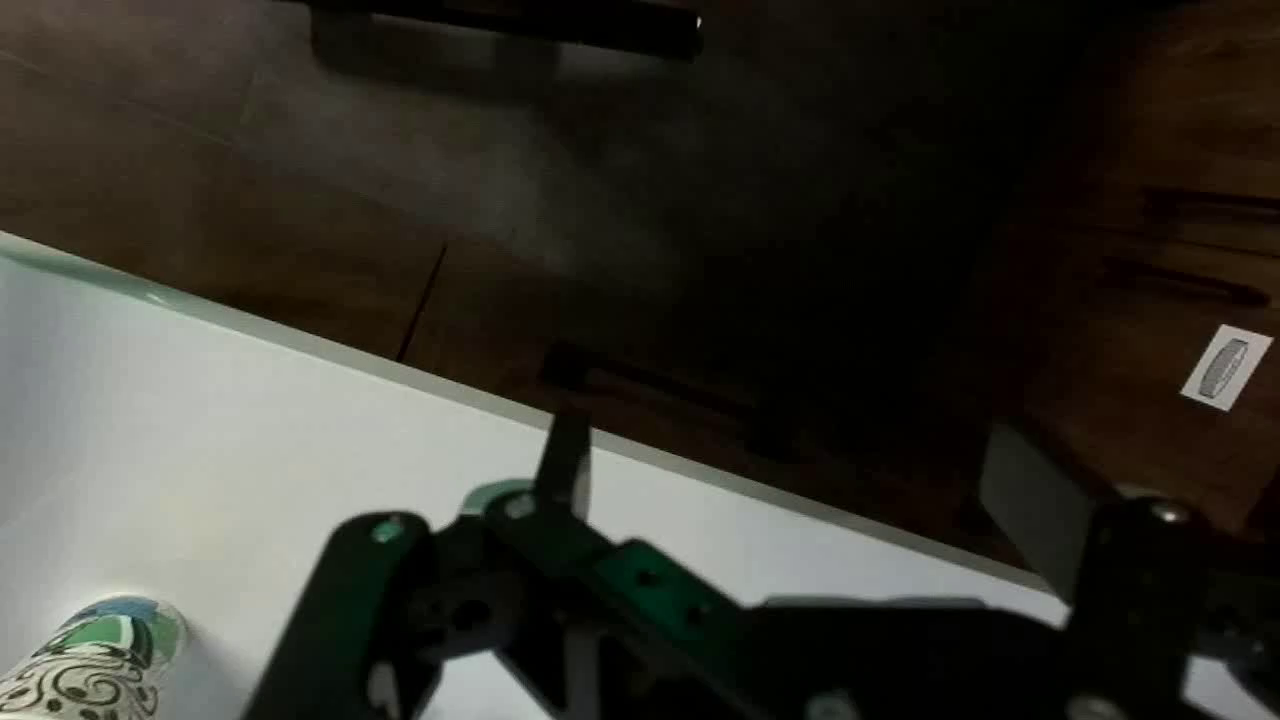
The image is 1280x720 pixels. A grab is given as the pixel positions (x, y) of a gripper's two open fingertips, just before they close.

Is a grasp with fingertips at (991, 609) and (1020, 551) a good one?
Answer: Yes

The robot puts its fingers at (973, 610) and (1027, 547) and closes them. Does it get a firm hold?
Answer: Yes

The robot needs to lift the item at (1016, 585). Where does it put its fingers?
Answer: [[987, 598], [1008, 558]]

